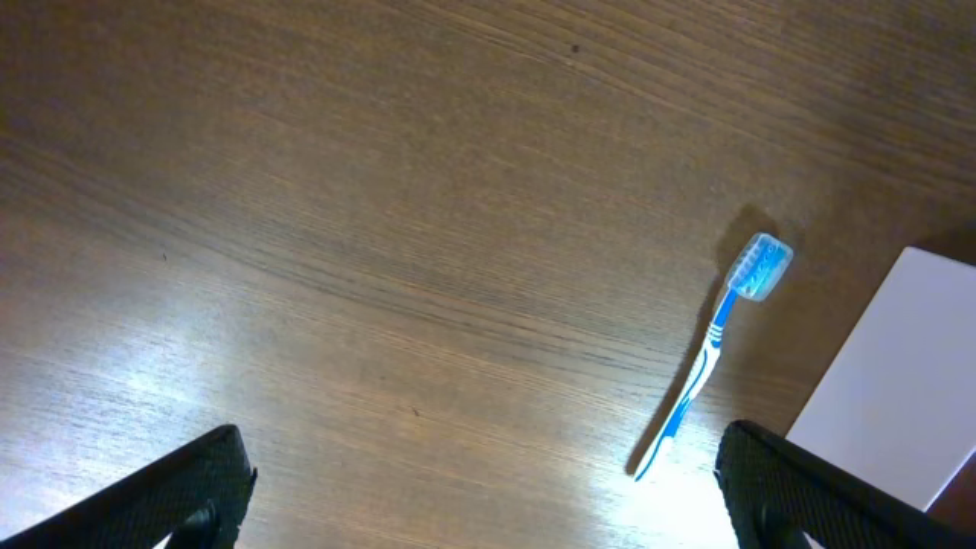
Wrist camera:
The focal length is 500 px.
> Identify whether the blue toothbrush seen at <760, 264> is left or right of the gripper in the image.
right
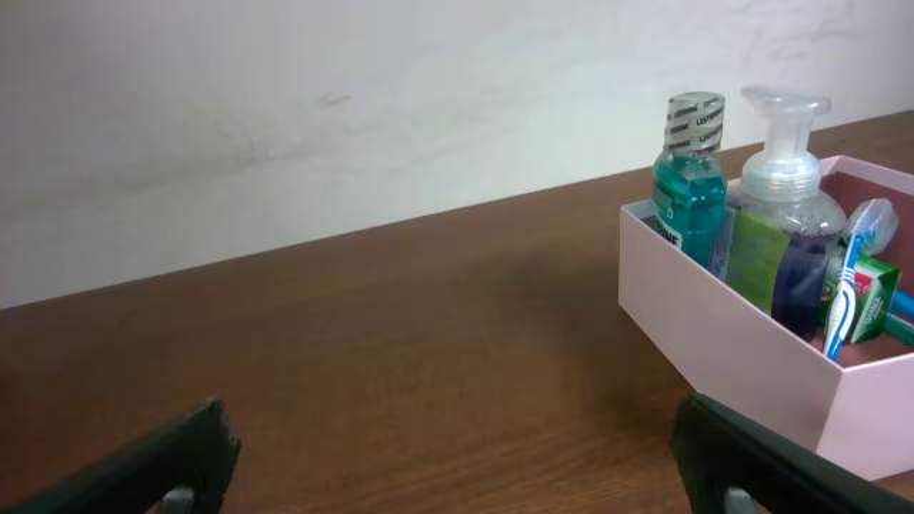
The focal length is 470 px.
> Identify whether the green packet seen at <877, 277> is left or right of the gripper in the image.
right
